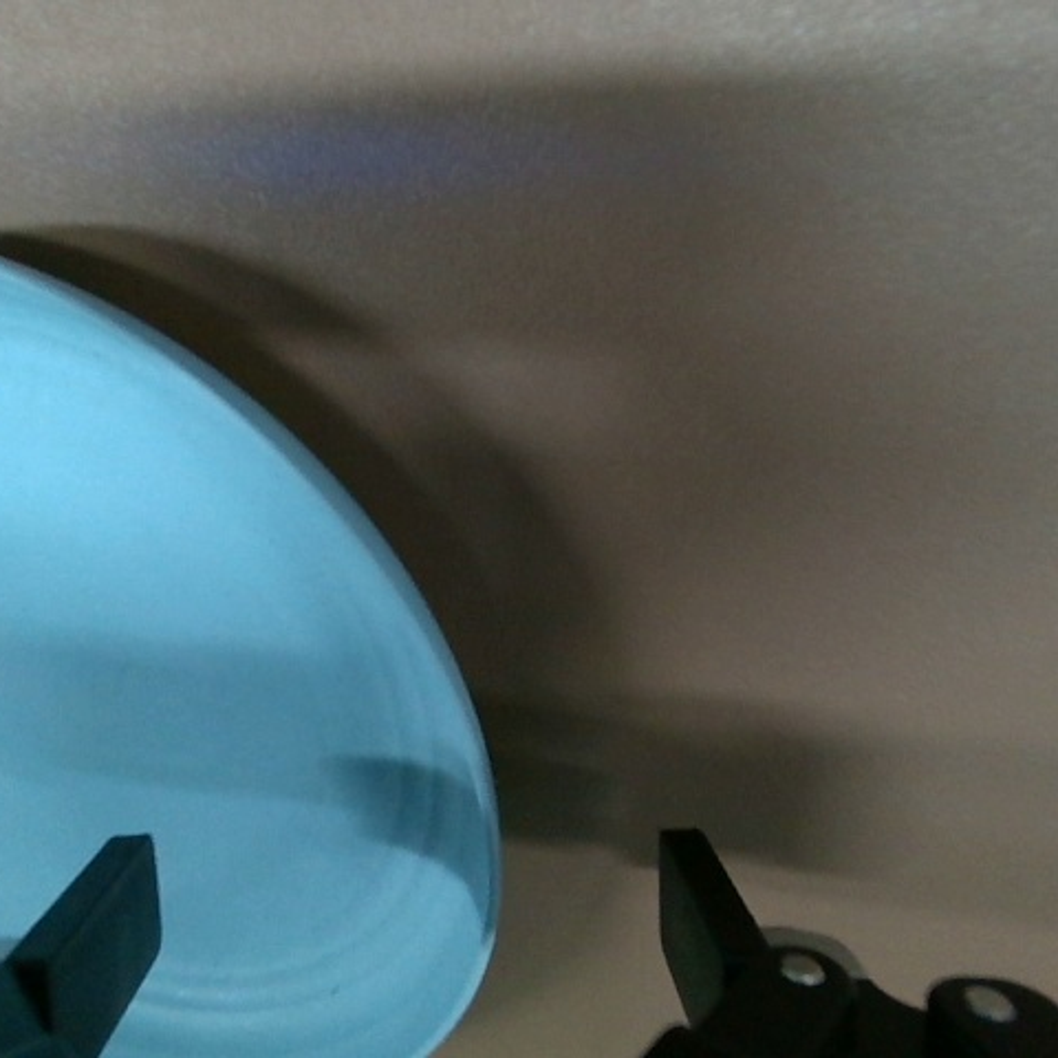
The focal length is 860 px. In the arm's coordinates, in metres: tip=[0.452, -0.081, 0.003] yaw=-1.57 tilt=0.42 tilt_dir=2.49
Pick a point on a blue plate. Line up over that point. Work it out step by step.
Blue plate: pixel (73, 607)
Where the gripper would land: (416, 832)
Error right in the picture ~ -0.070 m
Error up in the picture ~ 0.040 m
Picture right, in the arm's axes = (cos(yaw), sin(yaw)) = (cos(-1.57), sin(-1.57)) = (0.001, -1.000)
Picture up, in the arm's axes = (-sin(yaw), cos(yaw)) = (1.000, 0.001)
Move = error right * picture right + error up * picture up = -0.070 * (0.001, -1.000) + 0.040 * (1.000, 0.001) = (0.040, 0.070) m
Goal = tip + move = (0.452, -0.081) + (0.040, 0.070) = (0.492, -0.011) m
Length of the move = sqrt(0.040**2 + 0.070**2) = 0.081 m
Already lined up (within 0.02 m)? 0.081 >= 0.02, so no
